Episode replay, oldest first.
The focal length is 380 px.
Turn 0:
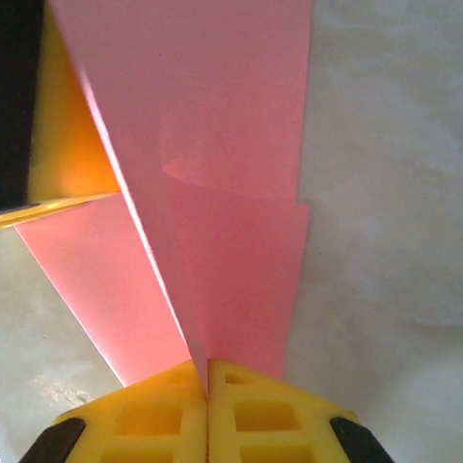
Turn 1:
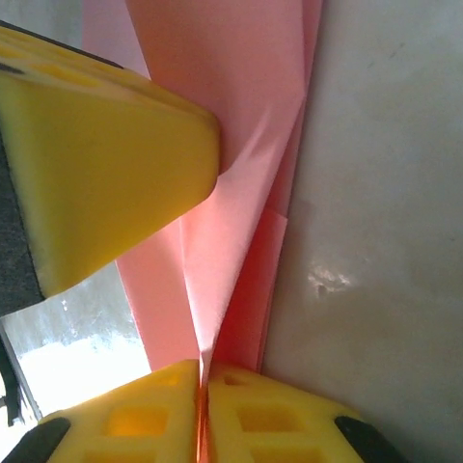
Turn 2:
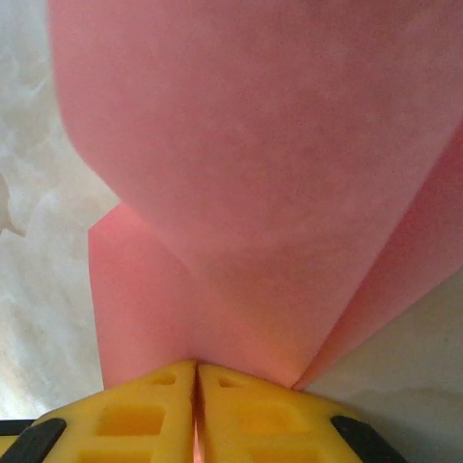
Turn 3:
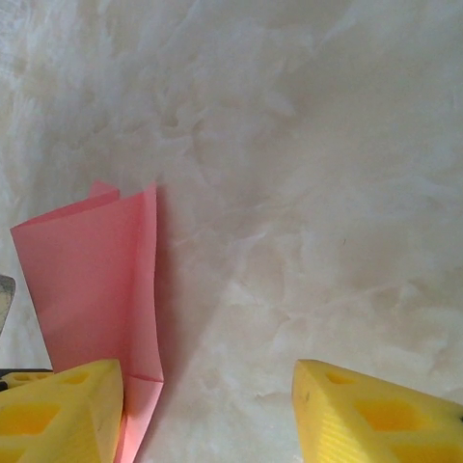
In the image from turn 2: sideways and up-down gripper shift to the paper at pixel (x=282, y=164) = 1.2 cm right and 5.6 cm up
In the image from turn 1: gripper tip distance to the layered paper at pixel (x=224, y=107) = 6.4 cm
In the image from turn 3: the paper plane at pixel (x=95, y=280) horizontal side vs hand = left
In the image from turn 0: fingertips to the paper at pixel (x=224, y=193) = 0.5 cm right, 3.8 cm up and 3.0 cm forward
